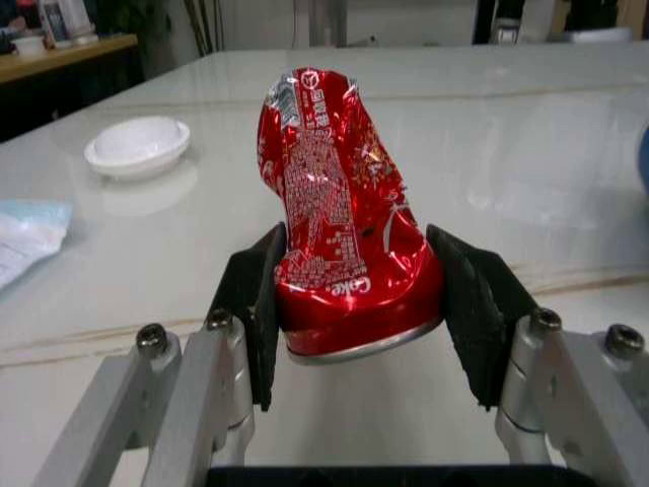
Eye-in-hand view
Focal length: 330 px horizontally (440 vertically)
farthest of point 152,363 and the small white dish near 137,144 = small white dish near 137,144
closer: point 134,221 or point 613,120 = point 134,221
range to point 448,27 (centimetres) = 204.2
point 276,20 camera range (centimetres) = 226.7
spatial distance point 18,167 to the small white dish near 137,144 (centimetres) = 11.9
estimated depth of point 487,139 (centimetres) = 31.2
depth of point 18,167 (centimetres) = 32.4
